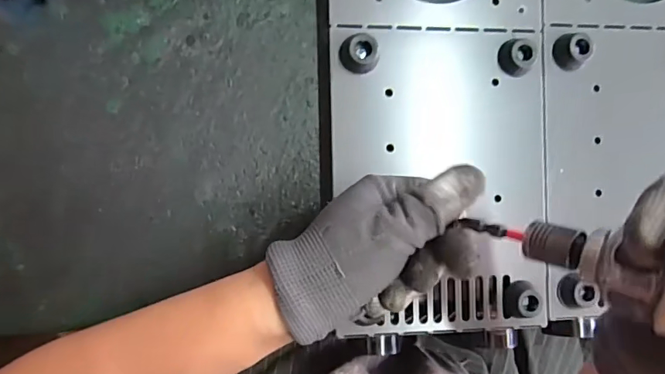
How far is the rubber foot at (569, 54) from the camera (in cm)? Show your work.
Opposite edges: (551, 52), (592, 52)
True size ≈ 2.8 cm
Size in the image = 592 − 551 = 41 px
Focal length ≈ 480 px
Depth = focal length × true size ÷ size in the image = 480 × 2.8 ÷ 41 = 32.8 cm
